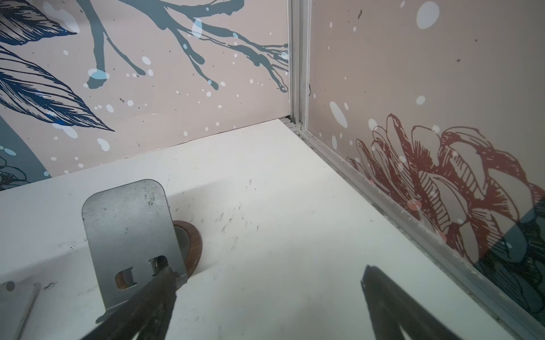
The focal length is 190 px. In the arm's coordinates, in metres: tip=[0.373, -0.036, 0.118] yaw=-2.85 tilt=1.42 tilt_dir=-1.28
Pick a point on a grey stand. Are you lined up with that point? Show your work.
Grey stand: at (130, 229)
Going straight down, the gripper lands: below the image
Gap right in the image ≈ -0.131 m
Gap up in the image ≈ 0.067 m
Image right, in the arm's axes = (cos(yaw), sin(yaw)) = (cos(-2.85), sin(-2.85)) = (-0.958, -0.287)
Image up, in the arm's axes = (-sin(yaw), cos(yaw)) = (0.287, -0.958)
Move = gap right * image right + gap up * image up = -0.131 * (-0.958, -0.287) + 0.067 * (0.287, -0.958) = (0.145, -0.027) m
Goal = tip + move = (0.373, -0.036) + (0.145, -0.027) = (0.518, -0.063) m
Length of the move = sqrt(0.145^2 + (-0.027)^2) = 0.147 m
Lined up (within 0.02 m)? 0.147 >= 0.02, so no
